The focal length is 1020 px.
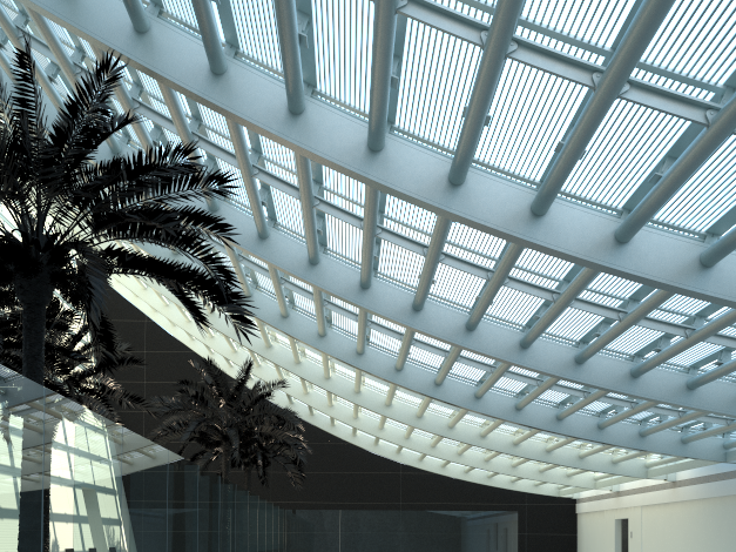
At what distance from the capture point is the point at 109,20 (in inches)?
473

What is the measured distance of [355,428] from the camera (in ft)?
116

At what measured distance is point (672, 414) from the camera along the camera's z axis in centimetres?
2034

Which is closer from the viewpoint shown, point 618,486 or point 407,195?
point 407,195

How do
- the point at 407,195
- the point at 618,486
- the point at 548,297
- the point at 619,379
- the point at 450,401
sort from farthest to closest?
1. the point at 618,486
2. the point at 450,401
3. the point at 619,379
4. the point at 548,297
5. the point at 407,195

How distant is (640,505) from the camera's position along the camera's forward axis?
32152 millimetres

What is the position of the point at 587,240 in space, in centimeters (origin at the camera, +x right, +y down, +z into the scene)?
(238, -36, 1152)

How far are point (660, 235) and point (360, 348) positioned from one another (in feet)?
38.9

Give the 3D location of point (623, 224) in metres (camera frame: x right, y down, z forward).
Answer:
(2.68, -0.50, 11.17)

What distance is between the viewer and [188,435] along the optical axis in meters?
28.3

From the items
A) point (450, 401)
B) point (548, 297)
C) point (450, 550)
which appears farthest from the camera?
point (450, 550)

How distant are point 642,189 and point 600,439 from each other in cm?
1307

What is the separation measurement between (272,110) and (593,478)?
2618cm

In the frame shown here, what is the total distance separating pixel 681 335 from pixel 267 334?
15274 mm

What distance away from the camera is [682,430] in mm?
23280

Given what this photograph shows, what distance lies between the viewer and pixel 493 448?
95.3ft

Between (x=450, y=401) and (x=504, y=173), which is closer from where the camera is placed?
(x=504, y=173)

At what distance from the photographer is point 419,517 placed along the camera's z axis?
39.6 m

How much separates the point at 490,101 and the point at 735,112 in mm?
2208

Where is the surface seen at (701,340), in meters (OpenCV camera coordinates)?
(4.55, 0.88, 14.21)

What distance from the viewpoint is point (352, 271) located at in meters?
17.7

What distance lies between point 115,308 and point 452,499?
16.0 m
